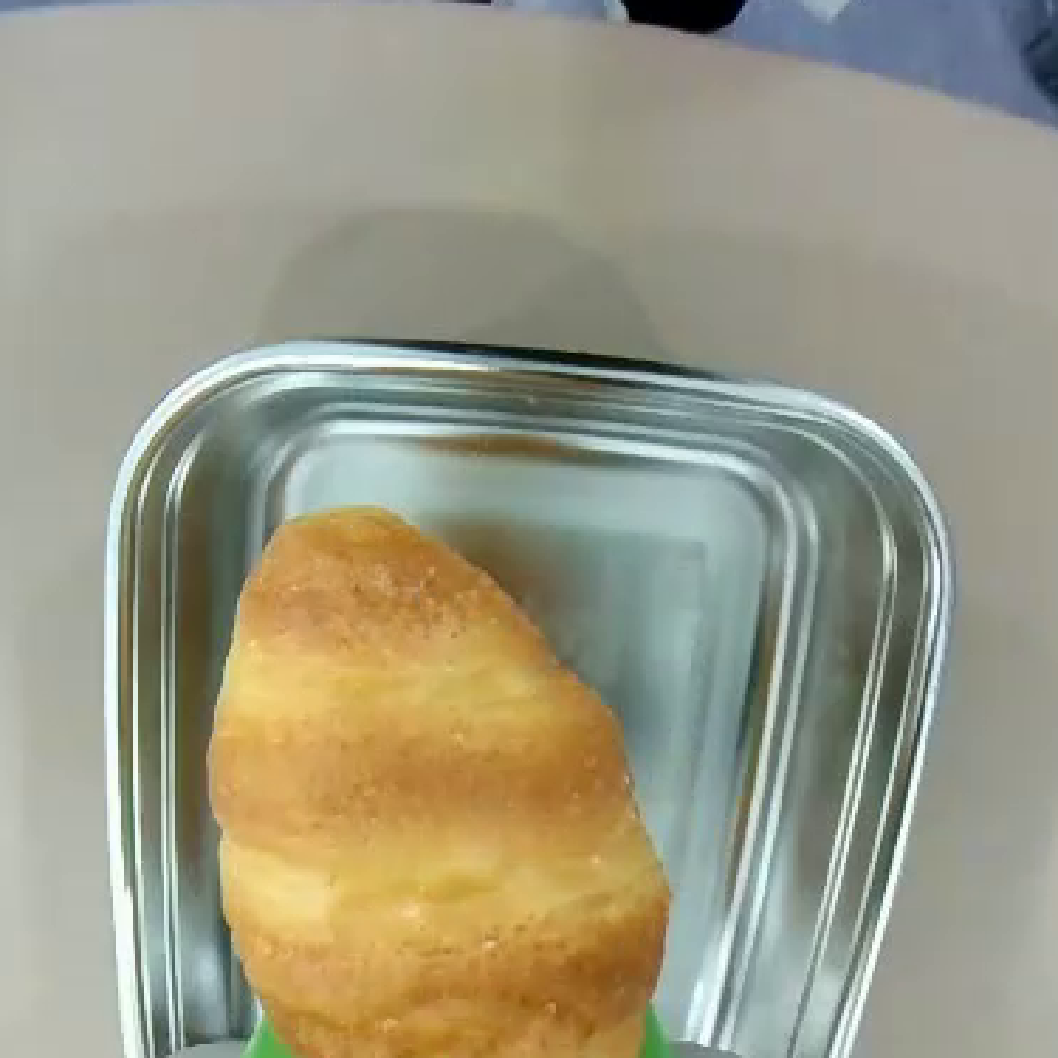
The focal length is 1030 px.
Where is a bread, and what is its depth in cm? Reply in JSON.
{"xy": [441, 887], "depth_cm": 9.8}
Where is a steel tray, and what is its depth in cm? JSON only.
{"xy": [864, 720], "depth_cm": 16.2}
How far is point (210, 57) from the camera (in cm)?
17.4
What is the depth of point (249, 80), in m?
0.175
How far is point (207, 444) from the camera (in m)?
0.156
